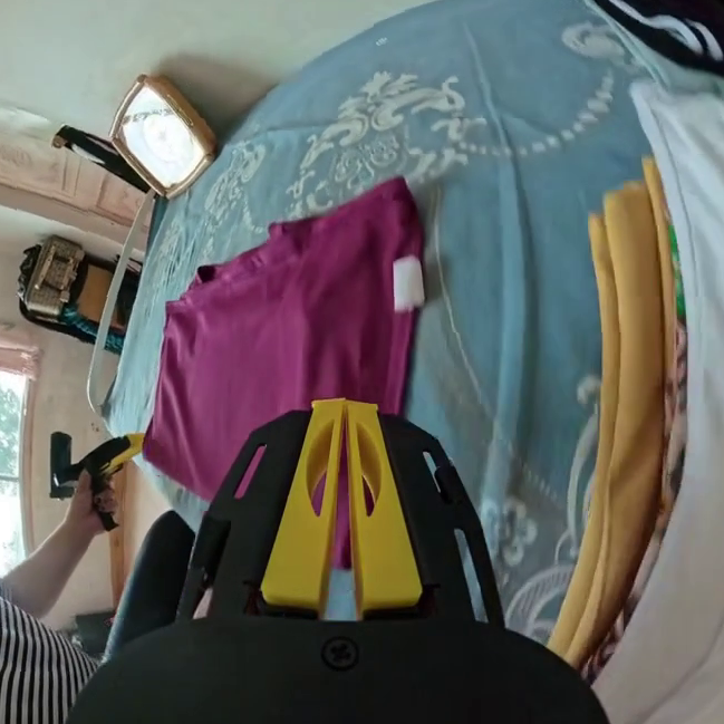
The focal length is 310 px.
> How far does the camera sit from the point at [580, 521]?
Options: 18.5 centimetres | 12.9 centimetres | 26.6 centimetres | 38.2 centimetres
18.5 centimetres
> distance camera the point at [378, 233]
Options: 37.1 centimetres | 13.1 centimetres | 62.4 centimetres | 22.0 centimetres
37.1 centimetres
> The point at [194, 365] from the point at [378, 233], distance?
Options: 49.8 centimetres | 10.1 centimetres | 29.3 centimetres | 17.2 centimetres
49.8 centimetres
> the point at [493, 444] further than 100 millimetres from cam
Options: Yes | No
Yes
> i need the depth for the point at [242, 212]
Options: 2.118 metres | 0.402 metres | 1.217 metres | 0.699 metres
0.699 metres
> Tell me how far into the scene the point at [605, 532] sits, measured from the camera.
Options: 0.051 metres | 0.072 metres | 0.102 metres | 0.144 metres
0.144 metres
